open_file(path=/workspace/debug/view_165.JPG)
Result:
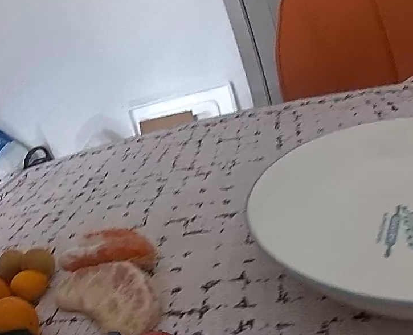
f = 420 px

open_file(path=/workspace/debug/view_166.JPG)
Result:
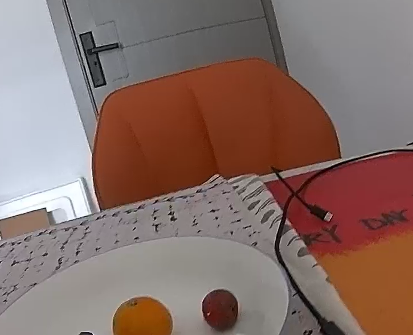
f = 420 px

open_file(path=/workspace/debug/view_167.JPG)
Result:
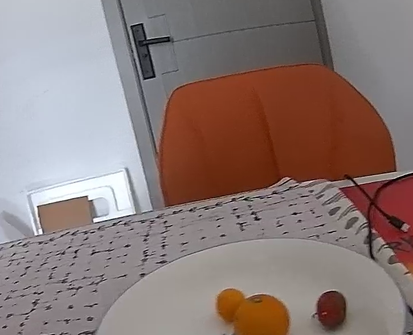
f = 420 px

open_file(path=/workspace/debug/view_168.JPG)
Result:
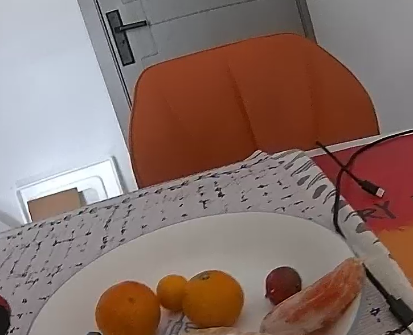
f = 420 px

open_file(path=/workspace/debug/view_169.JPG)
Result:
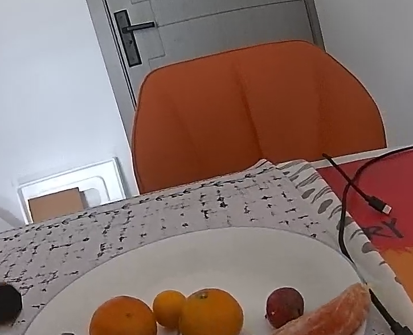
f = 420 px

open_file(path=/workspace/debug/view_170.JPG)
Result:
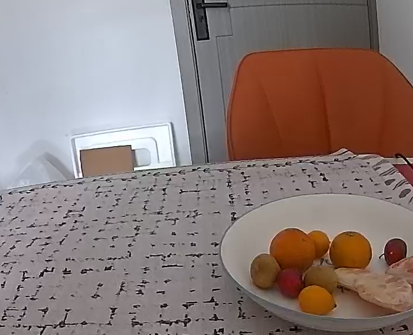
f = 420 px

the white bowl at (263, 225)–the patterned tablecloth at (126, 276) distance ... 142 millimetres
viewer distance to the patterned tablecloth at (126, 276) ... 396 millimetres
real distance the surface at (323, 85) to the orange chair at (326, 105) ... 47 millimetres
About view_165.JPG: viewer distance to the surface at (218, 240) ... 292 millimetres
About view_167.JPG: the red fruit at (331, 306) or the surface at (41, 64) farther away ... the surface at (41, 64)
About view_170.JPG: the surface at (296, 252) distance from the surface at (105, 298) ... 175 millimetres
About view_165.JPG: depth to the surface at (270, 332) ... 199 millimetres
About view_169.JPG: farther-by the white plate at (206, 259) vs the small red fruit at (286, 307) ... 73 millimetres
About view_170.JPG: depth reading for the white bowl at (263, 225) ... 412 millimetres
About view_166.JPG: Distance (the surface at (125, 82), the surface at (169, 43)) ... 242 millimetres
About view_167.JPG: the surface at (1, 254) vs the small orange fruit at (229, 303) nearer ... the small orange fruit at (229, 303)
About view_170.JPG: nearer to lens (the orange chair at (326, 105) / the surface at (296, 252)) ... the surface at (296, 252)
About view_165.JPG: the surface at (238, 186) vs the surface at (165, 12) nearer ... the surface at (238, 186)
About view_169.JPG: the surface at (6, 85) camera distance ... 1658 millimetres
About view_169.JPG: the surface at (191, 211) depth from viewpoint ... 457 millimetres
